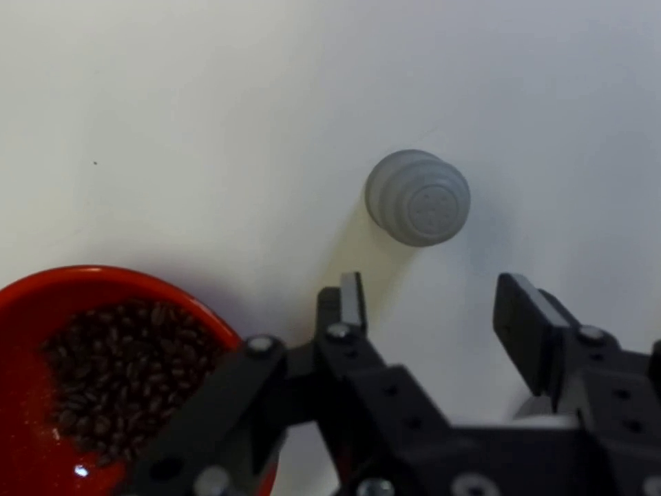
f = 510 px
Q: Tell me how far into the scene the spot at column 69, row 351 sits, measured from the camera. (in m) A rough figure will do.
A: I'd estimate 0.28 meters.
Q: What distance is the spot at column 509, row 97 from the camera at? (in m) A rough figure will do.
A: Around 0.25 meters.
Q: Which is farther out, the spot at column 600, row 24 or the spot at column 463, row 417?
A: The spot at column 463, row 417 is the more distant one.
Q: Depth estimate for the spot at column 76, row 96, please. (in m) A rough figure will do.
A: 0.27 meters.
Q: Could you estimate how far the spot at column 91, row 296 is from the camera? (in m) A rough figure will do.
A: 0.26 meters from the camera.
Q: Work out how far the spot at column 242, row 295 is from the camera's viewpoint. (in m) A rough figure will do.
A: 0.28 meters or so.
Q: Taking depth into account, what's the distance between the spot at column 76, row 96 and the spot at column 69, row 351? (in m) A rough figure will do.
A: About 0.14 meters apart.
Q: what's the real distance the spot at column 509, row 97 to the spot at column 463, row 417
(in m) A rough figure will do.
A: About 0.18 meters, straight-line.
